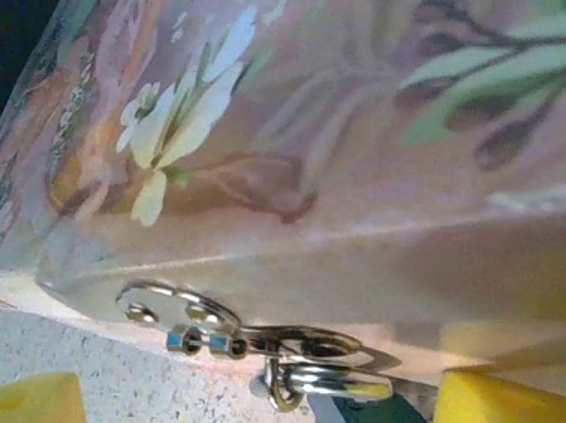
Query: Depth reading at the surface at (x=336, y=374)? Answer in centimetres.
Result: roughly 9.2 cm
Query: Which is the far one, the surface at (x=132, y=97) or the surface at (x=560, y=414)?
Result: the surface at (x=132, y=97)
Query: Could you estimate how far the surface at (x=162, y=214) is from the camera? Answer in centimetres.
Result: roughly 7.2 cm
Query: Tell me the distance from the viewpoint to the surface at (x=196, y=26). Answer in centimetres.
Result: roughly 9.2 cm
